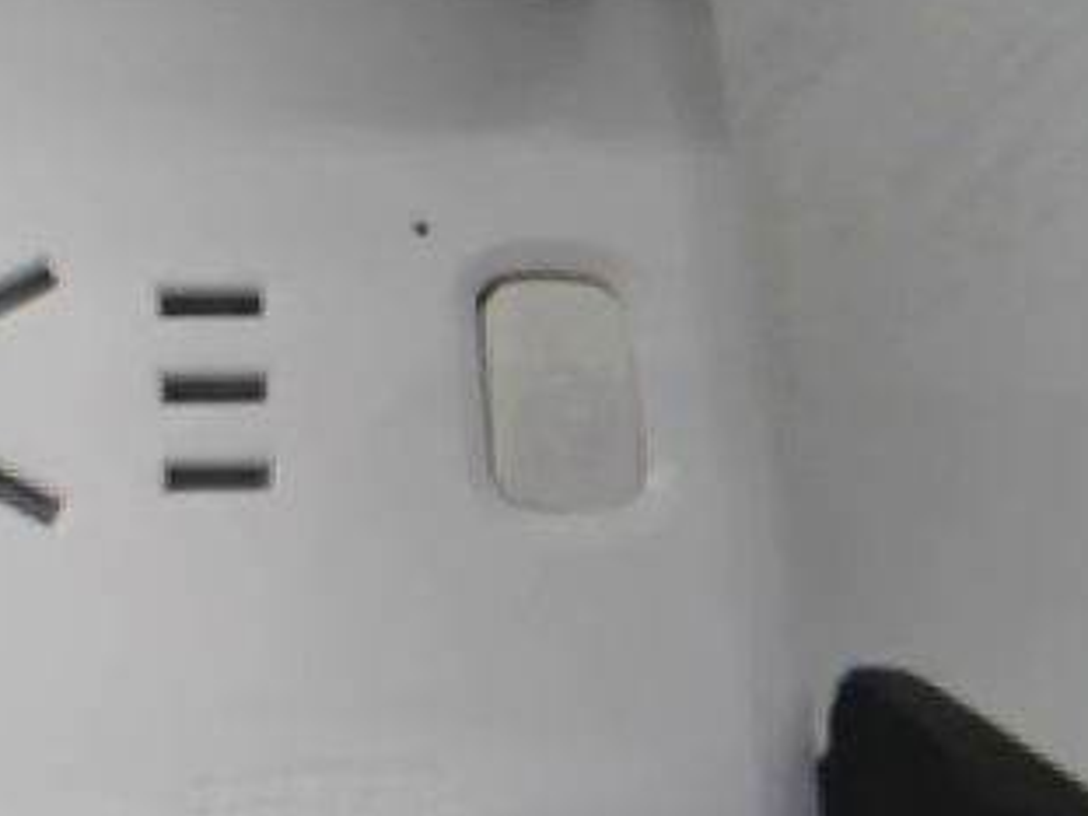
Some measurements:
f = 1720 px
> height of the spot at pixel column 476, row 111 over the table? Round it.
1 in
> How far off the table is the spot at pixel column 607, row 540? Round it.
1 in
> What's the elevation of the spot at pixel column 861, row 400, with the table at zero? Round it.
0 in
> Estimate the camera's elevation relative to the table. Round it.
6 in
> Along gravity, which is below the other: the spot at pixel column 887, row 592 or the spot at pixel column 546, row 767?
The spot at pixel column 887, row 592
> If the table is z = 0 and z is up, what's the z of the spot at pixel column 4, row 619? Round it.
1 in
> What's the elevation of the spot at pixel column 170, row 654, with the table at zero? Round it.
1 in
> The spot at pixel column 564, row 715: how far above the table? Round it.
1 in
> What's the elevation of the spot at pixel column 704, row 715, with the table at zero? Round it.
1 in
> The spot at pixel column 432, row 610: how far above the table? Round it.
1 in
